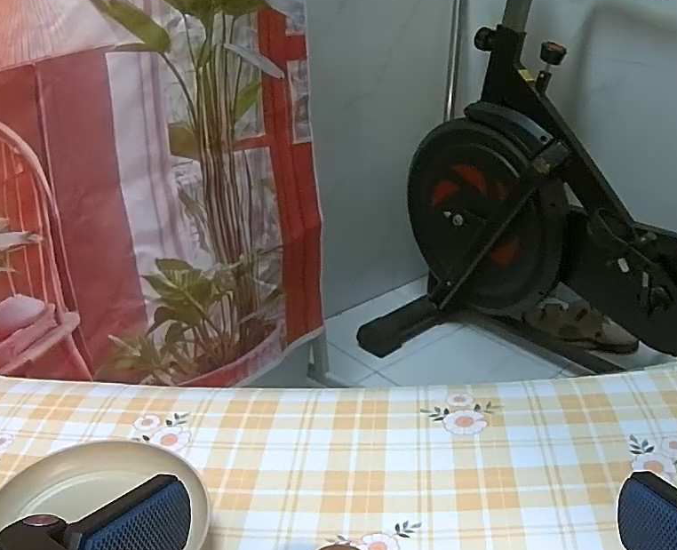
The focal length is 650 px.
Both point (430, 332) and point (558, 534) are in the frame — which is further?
point (430, 332)

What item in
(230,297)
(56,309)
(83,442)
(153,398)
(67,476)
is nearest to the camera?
(67,476)

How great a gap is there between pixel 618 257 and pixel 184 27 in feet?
2.598

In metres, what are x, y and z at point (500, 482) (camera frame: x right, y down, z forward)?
(0.129, 0.166, 0.501)

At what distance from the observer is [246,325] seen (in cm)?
116.9

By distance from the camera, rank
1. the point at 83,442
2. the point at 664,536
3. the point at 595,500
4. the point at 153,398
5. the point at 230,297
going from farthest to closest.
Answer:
the point at 230,297
the point at 153,398
the point at 83,442
the point at 595,500
the point at 664,536

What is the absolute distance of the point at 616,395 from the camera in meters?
0.590

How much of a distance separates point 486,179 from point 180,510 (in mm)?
1405

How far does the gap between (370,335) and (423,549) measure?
46.03 inches

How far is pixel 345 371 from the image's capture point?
1543 mm

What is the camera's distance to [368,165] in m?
1.680

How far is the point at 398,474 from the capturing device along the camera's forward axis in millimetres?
524

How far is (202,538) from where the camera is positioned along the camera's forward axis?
1.435 ft

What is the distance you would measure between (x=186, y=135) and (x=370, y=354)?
806 millimetres

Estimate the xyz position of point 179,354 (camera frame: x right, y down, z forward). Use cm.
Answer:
(-26.6, 12.8, 107.4)

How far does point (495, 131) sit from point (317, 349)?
609mm

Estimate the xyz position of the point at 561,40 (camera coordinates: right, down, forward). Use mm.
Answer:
(543, -597, 1522)

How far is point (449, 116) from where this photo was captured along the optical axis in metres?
1.781

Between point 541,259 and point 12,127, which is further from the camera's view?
point 541,259

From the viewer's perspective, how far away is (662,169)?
54.73 inches

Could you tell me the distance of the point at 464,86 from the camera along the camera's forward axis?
5.753 ft

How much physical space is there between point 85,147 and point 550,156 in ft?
2.954

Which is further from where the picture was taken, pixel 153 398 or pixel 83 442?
pixel 153 398
